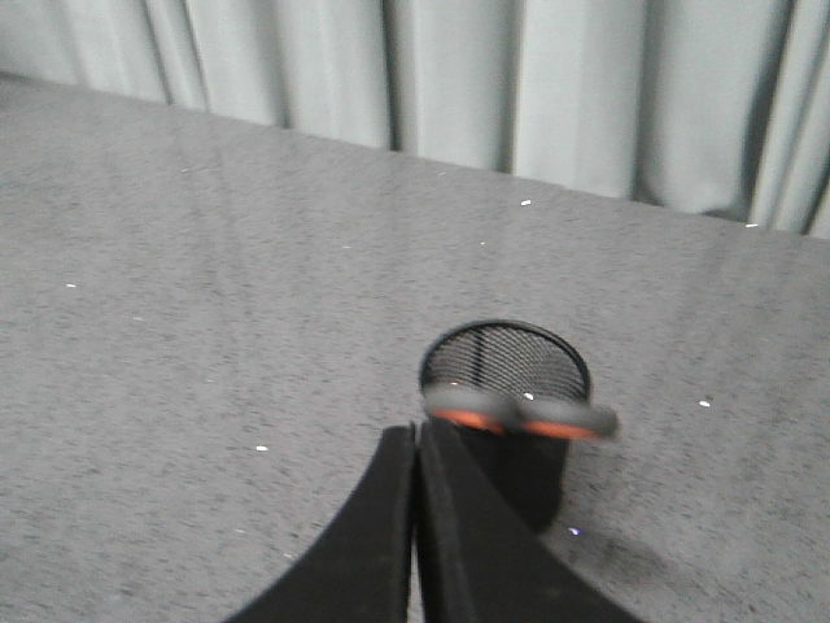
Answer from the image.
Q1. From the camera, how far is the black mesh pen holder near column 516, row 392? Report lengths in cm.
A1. 37.5

